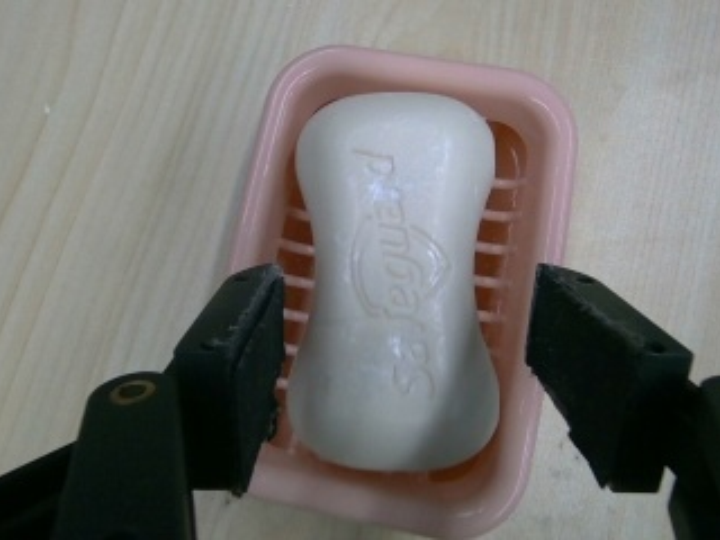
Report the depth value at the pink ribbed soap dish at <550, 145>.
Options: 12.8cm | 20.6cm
12.8cm
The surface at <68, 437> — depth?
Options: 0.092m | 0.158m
0.158m
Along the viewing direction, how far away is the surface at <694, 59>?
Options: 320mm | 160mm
160mm
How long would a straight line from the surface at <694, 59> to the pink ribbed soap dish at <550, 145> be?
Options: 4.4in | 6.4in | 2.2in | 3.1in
3.1in
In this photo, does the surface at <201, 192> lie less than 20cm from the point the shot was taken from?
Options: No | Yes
Yes
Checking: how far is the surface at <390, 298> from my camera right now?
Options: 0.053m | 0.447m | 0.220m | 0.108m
0.108m
